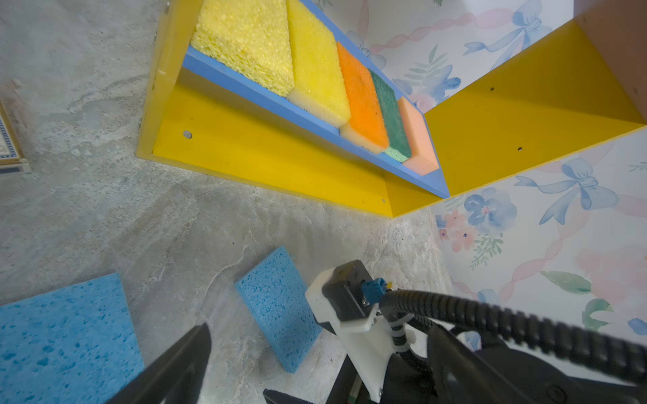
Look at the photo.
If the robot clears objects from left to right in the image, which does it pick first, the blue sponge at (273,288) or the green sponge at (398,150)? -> the blue sponge
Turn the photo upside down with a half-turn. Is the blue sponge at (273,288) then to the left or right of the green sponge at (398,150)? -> right
